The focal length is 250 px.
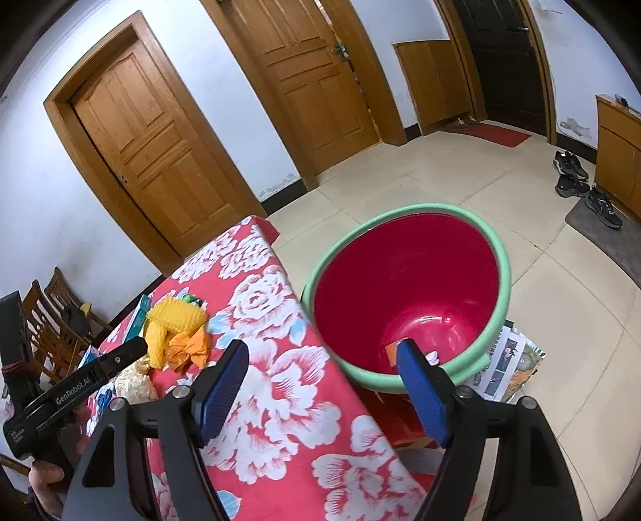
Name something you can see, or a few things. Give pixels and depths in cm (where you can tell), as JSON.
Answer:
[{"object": "wooden cabinet", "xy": [617, 148]}, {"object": "small orange box", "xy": [391, 349]}, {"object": "basin", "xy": [400, 256], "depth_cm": 37.5}]

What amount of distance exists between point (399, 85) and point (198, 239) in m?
2.134

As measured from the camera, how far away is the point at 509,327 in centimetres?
36.4

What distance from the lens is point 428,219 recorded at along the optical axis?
1.024 ft

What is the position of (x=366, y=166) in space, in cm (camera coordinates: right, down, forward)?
(34.6, -86.2, 173.2)

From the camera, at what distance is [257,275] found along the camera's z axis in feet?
1.077

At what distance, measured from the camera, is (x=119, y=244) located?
1.421 metres

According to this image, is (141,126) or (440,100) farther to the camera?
(440,100)

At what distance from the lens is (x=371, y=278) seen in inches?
15.46

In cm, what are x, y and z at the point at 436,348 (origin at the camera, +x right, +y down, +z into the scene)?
(21.5, 13.2, 41.4)

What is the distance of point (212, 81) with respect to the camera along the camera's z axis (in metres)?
1.075

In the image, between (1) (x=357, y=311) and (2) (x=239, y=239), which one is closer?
(1) (x=357, y=311)

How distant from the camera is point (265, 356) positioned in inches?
9.01

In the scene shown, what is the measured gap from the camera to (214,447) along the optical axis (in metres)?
0.177

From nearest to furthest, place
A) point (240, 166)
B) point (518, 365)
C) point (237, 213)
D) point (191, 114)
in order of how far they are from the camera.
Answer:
point (518, 365)
point (191, 114)
point (240, 166)
point (237, 213)

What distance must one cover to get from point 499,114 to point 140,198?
10.928 feet

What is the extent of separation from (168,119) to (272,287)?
72.75 inches

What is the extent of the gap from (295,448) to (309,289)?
0.194 meters
